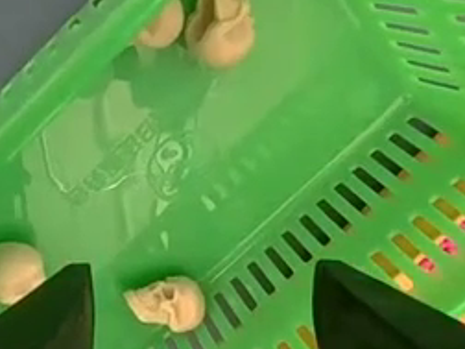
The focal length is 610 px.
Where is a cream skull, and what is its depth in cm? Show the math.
Position in the image: (166, 303)
Edge pixels: (138, 318), (201, 296)
Size in the image = √((201 − 138)² + (318 − 296)²) = 67 px
Real size ≈ 1.9 cm
Distance = focal length × real size / size in the image = 610 × 1.9 / 67 = 17.3 cm
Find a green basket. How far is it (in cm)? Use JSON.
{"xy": [403, 144], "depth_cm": 17.3}
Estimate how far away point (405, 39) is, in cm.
15.1
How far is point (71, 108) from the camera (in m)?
0.15
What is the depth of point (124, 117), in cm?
15.2
